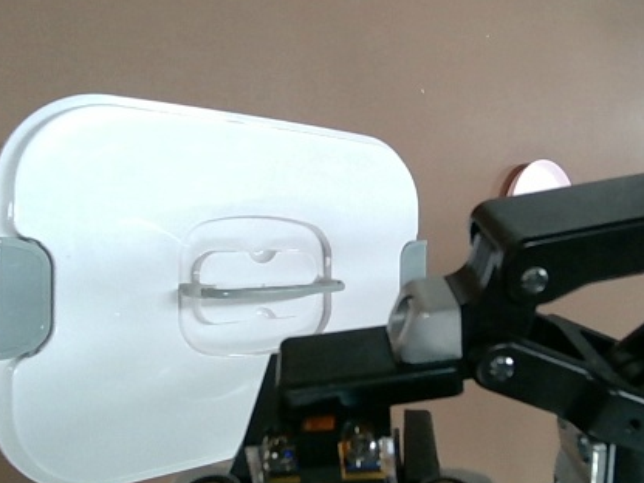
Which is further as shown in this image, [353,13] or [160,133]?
[353,13]

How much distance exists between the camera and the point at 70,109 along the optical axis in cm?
35.6

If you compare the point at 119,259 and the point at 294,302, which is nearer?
the point at 119,259

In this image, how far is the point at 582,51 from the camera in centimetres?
97.9

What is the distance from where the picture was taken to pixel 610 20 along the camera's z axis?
103.9 cm

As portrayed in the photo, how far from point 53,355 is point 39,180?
0.10m

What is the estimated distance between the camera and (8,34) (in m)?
0.47

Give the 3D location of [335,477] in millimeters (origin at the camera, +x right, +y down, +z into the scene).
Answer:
(3, 48, 122)

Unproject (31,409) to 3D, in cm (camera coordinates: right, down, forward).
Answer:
(-15.8, 9.2, 34.3)

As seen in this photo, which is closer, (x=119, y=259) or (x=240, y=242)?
(x=119, y=259)

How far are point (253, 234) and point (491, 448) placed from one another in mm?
576

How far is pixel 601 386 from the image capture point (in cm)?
12.9

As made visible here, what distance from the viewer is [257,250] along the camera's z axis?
42.9 cm

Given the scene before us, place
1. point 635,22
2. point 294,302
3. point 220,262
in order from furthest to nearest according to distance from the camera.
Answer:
point 635,22 → point 294,302 → point 220,262

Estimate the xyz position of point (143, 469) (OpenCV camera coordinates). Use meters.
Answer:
(-0.109, 0.140, 0.379)

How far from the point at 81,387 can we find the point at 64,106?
0.16 m

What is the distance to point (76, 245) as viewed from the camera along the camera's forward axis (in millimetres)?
357

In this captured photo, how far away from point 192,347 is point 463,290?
0.30m

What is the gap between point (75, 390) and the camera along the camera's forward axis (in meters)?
0.36

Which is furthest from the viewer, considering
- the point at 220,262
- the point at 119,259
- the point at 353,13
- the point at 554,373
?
the point at 353,13

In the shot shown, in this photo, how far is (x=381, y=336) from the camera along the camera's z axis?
0.14m

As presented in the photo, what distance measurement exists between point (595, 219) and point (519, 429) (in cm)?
82.8

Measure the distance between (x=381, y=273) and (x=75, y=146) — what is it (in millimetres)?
253
